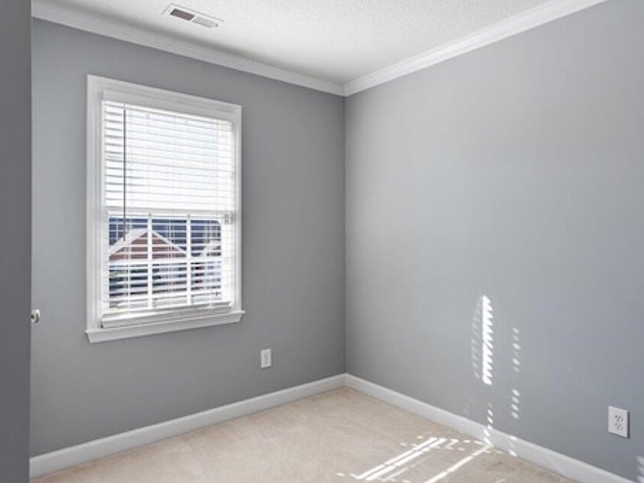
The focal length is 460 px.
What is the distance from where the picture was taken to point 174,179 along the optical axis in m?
2.97

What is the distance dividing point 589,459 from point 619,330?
2.27 feet

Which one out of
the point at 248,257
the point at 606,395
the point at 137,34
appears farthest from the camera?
the point at 248,257

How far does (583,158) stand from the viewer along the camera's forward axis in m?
2.39

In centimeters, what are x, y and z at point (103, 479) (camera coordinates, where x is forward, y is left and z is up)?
(247, 115, -125)

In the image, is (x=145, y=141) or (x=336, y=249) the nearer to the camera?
(x=145, y=141)

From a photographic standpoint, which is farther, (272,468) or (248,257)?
(248,257)

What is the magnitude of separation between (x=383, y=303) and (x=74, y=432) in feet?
7.09

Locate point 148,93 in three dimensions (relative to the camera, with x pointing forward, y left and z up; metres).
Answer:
(2.83, 1.06, 0.91)

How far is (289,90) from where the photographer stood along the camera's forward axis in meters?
3.53

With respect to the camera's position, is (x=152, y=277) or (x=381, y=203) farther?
(x=381, y=203)

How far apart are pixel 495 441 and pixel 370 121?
241cm

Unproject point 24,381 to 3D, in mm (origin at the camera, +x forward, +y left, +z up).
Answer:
(679, 429, -202)

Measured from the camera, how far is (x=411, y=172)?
333 centimetres

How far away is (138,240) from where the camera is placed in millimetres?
2831

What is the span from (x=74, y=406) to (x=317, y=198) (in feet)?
7.05

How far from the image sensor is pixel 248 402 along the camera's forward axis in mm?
3303

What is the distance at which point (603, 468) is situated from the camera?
7.57 feet

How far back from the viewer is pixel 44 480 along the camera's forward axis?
245 centimetres

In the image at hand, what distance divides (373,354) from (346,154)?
1653 mm

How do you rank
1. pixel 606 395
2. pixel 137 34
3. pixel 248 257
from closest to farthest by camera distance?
1. pixel 606 395
2. pixel 137 34
3. pixel 248 257

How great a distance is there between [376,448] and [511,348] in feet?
3.28

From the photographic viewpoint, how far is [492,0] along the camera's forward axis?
2.44 metres
